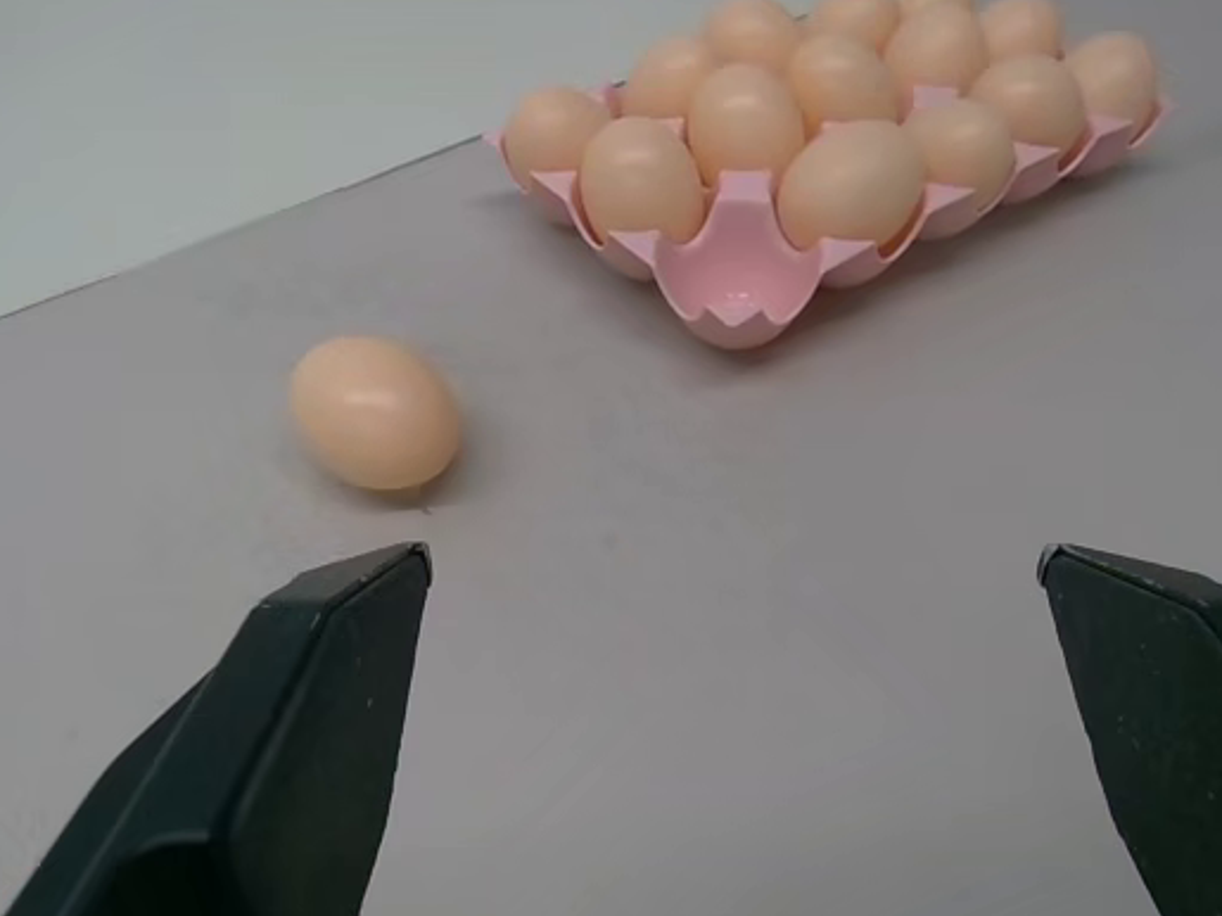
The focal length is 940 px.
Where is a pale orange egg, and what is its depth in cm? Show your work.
Location: (639, 181)
Edges: (580, 179), (698, 179)
Apparent size = 698 - 580 = 118 px
Real size ≈ 3.7 cm
Distance = focal length * real size / apparent size = 940 * 3.7 / 118 = 29.5 cm
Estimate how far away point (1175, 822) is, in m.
0.079
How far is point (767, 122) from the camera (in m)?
0.301
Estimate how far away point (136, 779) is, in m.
0.062
